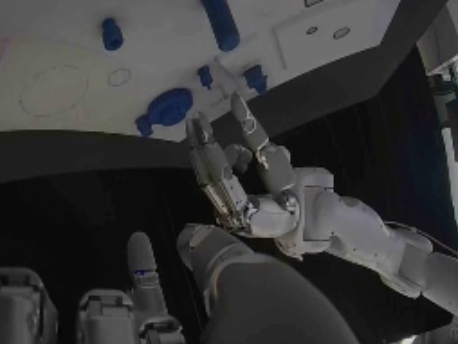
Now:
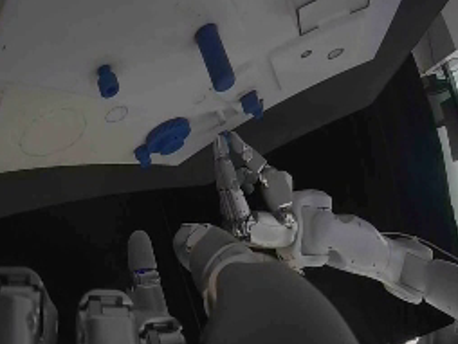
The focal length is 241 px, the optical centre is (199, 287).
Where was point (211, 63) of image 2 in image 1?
[217, 24]
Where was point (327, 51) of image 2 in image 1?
[333, 29]
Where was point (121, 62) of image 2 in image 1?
[127, 18]
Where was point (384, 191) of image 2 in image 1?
[386, 187]
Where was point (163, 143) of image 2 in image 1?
[165, 113]
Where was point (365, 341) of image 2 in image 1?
[363, 337]
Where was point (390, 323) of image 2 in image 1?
[387, 320]
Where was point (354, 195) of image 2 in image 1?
[355, 188]
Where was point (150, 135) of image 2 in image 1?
[152, 105]
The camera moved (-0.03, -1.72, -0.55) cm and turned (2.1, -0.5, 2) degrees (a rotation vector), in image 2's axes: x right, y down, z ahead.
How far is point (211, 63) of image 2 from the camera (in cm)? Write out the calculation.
Same point in image 1: (217, 24)
Lens distortion: too large to triangulate
Depth by eye ≈ 13.2 cm
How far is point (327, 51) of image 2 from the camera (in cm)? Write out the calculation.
Same point in image 1: (333, 29)
Lens distortion: too large to triangulate
Depth by eye ≈ 20.5 cm
